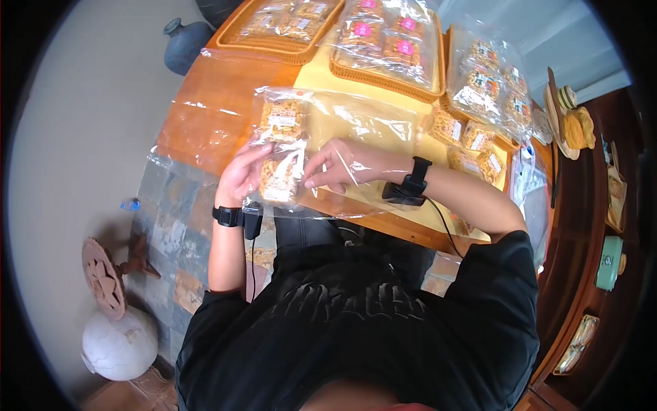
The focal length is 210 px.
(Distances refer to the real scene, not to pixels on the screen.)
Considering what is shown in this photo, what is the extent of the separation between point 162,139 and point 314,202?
0.41 m

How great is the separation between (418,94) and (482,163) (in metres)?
0.21

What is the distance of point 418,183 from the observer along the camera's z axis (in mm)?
282

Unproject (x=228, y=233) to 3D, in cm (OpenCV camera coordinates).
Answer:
(-19.0, 5.6, 35.8)

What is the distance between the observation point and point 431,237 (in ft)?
1.30

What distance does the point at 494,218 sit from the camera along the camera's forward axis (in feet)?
0.82

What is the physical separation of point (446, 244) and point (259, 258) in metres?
0.97

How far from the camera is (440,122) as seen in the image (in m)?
0.37

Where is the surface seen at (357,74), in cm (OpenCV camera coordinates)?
(5.2, -25.2, 35.6)

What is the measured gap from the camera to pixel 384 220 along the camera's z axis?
1.311 feet

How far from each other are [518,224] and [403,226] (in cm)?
22.8

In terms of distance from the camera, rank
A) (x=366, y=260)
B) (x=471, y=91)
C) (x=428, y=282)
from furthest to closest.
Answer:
(x=428, y=282), (x=366, y=260), (x=471, y=91)

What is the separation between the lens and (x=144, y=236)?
1.02m

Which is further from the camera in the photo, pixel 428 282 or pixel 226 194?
pixel 428 282

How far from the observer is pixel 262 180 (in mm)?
339

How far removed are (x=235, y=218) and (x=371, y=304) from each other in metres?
0.28

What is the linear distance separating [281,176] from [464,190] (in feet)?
0.93

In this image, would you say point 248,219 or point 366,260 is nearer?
point 248,219

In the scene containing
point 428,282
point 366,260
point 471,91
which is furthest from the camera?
point 428,282

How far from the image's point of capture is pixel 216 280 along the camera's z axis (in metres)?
0.36

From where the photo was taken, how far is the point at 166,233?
107.7cm

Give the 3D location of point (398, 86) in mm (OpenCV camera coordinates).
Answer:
(134, -233, 358)
